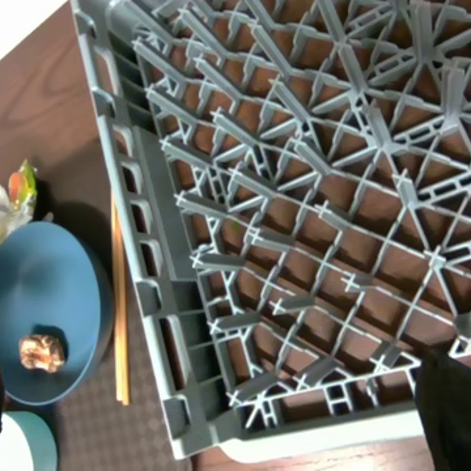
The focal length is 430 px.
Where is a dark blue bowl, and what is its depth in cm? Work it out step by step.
Pixel: (45, 289)
Edge pixels: (45, 223), (45, 403)
Size in pixels = 403 − 223 = 180 px
Real size ≈ 20.0 cm
Distance = focal length × real size / size in pixels = 430 × 20.0 / 180 = 47.8 cm
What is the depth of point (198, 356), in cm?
37.9
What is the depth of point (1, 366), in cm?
50.5
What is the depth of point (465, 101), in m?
0.321
